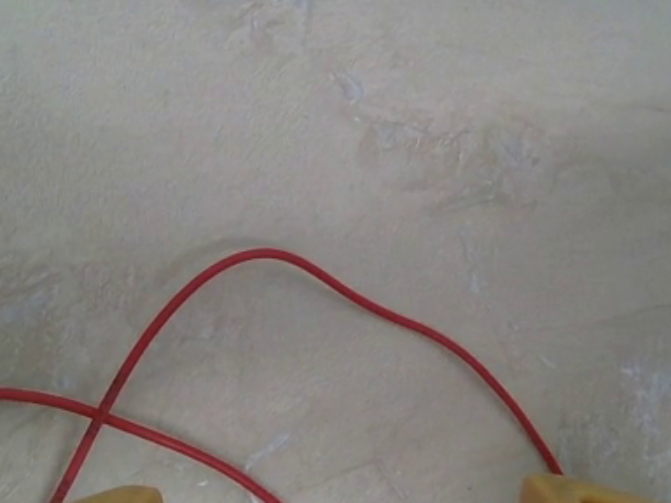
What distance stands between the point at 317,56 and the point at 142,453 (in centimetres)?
15.1

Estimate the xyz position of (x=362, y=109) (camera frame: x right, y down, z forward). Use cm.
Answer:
(1.0, -5.3, 25.7)

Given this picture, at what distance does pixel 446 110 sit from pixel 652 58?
0.12 m

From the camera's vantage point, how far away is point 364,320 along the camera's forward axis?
0.24 meters

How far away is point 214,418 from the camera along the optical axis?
0.21m

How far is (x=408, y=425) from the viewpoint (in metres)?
0.24

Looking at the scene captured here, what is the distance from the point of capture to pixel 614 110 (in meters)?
0.31

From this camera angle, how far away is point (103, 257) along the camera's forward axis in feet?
0.69

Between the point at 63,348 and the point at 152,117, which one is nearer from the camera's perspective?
the point at 63,348

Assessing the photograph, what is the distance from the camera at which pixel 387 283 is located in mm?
246

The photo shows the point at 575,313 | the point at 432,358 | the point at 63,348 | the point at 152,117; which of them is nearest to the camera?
the point at 63,348

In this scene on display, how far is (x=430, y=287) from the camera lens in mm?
253

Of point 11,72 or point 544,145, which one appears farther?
point 544,145

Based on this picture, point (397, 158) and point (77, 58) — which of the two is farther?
point (397, 158)

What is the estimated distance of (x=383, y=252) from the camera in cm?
24.8

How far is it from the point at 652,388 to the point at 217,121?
8.17 inches

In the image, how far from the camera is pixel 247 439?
21.6 centimetres

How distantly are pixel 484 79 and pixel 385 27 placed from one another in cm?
4.8

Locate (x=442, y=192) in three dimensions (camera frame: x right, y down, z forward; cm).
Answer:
(4.1, -2.2, 26.3)

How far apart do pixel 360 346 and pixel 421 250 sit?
44 mm

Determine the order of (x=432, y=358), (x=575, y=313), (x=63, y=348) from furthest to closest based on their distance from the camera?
(x=575, y=313) → (x=432, y=358) → (x=63, y=348)

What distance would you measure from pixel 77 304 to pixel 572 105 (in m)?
0.22

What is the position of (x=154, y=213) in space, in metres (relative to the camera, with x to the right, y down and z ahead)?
(-0.058, -0.012, 0.219)
